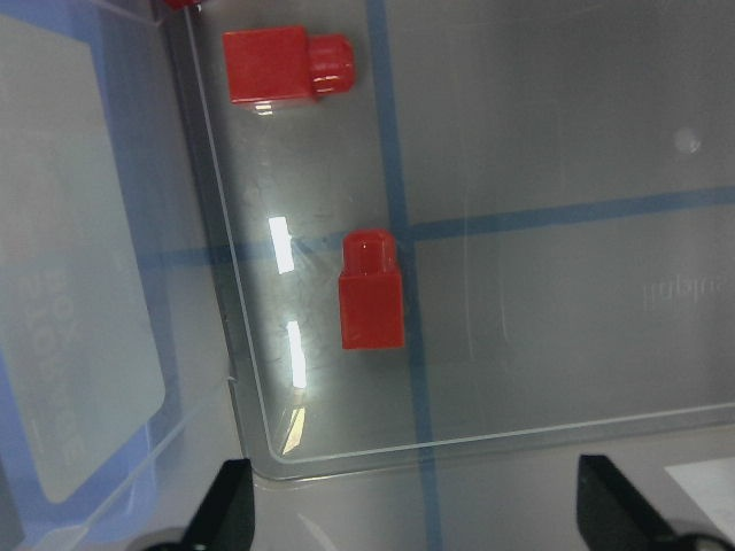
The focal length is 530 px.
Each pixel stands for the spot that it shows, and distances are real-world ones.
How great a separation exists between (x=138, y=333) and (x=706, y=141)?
0.974 feet

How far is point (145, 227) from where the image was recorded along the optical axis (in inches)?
9.30

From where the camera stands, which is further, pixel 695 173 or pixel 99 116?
pixel 695 173

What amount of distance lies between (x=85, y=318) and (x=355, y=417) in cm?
17.1

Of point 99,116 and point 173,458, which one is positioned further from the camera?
point 173,458

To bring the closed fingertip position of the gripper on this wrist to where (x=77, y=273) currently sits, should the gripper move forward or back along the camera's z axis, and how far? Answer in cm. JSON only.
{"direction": "forward", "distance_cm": 2.6}

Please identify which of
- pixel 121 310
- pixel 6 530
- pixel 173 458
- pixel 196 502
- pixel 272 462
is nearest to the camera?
pixel 6 530

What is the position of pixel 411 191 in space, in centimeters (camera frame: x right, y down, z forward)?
(2.2, -4.7, 28.8)

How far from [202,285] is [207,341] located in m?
0.031

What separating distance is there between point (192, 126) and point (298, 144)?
0.184 feet

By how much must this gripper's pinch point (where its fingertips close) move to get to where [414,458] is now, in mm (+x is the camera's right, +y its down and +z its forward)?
(14, 51, 160)

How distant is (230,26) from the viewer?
0.270 m

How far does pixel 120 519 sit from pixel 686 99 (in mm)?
327

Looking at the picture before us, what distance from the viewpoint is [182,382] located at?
256 millimetres

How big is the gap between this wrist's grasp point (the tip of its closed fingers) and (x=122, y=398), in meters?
0.117

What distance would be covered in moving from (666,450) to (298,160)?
275 mm

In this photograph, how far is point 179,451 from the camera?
9.85 inches

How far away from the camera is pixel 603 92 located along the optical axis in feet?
0.908

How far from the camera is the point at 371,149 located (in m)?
0.283

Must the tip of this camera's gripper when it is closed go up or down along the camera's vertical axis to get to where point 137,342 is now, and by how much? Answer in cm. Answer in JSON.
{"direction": "up", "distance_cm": 3.1}

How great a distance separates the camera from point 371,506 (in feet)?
1.072

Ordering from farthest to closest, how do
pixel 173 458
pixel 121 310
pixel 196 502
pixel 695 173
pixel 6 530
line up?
pixel 695 173
pixel 196 502
pixel 173 458
pixel 121 310
pixel 6 530

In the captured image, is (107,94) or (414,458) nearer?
(107,94)

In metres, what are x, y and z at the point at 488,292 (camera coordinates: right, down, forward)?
(0.066, 0.008, 0.299)

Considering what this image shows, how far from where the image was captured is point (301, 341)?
305 mm

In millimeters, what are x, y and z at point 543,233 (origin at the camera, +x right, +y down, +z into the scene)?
(95, -24, 292)

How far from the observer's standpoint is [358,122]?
0.918ft
